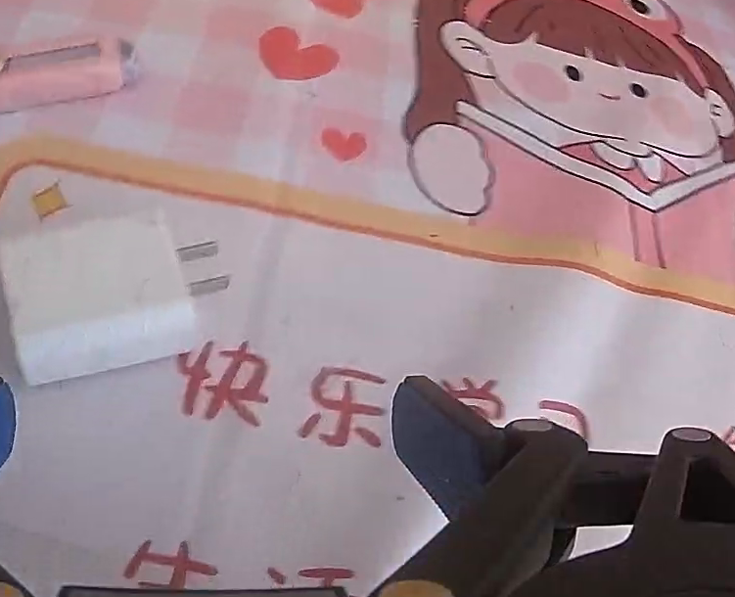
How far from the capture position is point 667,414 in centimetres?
24.8

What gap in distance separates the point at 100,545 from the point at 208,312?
0.08 metres

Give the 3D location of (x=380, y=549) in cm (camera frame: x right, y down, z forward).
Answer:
(0.6, 7.1, 20.0)

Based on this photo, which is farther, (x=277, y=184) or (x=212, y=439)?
(x=277, y=184)

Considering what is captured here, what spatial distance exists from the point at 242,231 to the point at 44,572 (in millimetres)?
127

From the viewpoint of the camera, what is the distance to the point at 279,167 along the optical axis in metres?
0.26

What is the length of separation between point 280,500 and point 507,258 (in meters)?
0.12

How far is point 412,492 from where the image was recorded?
210 mm

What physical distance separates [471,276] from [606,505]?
174 millimetres

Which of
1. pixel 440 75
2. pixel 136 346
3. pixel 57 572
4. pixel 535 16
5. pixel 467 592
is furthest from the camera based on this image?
pixel 535 16

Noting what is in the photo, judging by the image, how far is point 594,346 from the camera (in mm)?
254

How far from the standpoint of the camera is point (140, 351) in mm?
200

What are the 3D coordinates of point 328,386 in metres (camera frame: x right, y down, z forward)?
(-0.011, 0.027, 0.222)

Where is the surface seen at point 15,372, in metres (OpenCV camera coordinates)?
(-0.102, 0.024, 0.197)

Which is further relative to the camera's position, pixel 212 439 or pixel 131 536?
pixel 212 439

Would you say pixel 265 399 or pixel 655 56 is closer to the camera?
pixel 265 399

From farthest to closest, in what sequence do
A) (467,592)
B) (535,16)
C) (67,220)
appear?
(535,16), (67,220), (467,592)

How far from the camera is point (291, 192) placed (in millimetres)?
256

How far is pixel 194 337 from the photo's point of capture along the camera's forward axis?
0.20 m

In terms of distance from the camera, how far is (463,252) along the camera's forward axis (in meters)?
0.26

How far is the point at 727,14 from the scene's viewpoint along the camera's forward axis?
420mm

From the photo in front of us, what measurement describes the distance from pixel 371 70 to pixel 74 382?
17.9 cm

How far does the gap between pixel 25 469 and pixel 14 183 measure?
0.10 m
